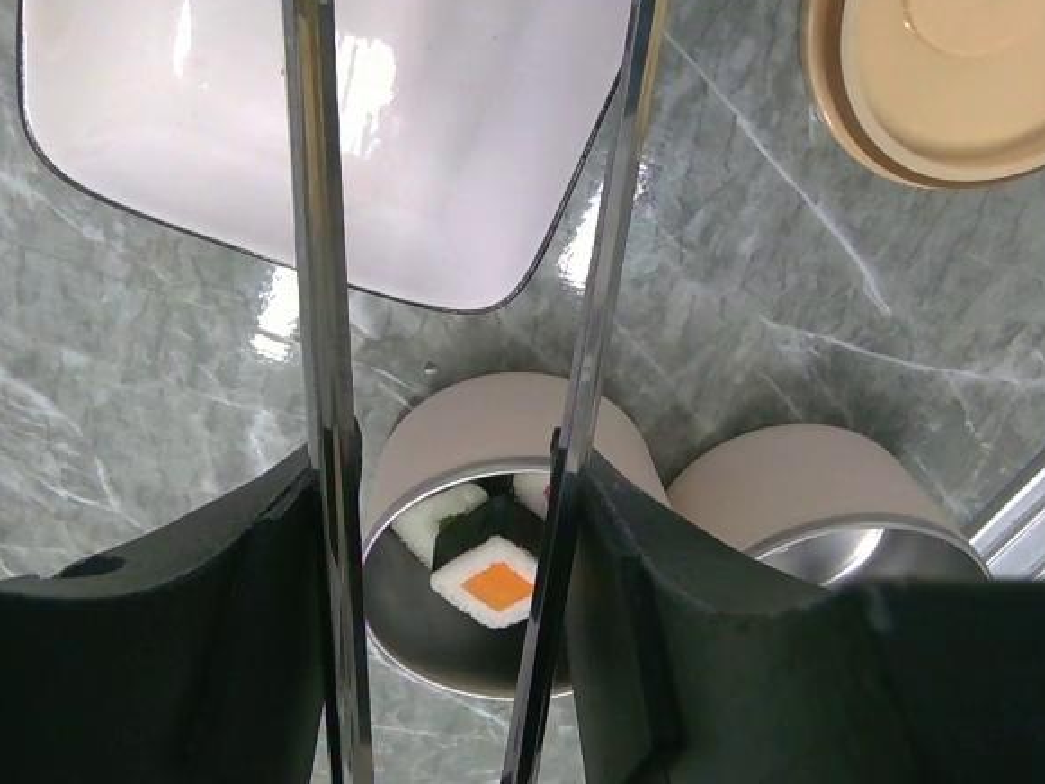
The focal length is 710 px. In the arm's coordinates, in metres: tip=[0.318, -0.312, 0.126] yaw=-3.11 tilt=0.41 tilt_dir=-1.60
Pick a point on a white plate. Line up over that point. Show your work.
White plate: pixel (482, 29)
Spot straight below the gripper: (461, 292)
Offset right in the picture ≈ 0.006 m
Offset up in the picture ≈ 0.076 m
Picture right, in the arm's axes = (cos(yaw), sin(yaw)) = (cos(-3.11), sin(-3.11)) = (-1.000, -0.032)
Picture up, in the arm's axes = (-sin(yaw), cos(yaw)) = (0.032, -1.000)
Move = offset right * picture right + offset up * picture up = 0.006 * (-1.000, -0.032) + 0.076 * (0.032, -1.000) = (-0.004, -0.076) m
Goal = tip + move = (0.318, -0.312) + (-0.004, -0.076) = (0.314, -0.388) m
Distance to move = sqrt((-0.004)^2 + (-0.076)^2) = 0.076 m
Lined up already (within 0.02 m)? 0.076 >= 0.02, so no
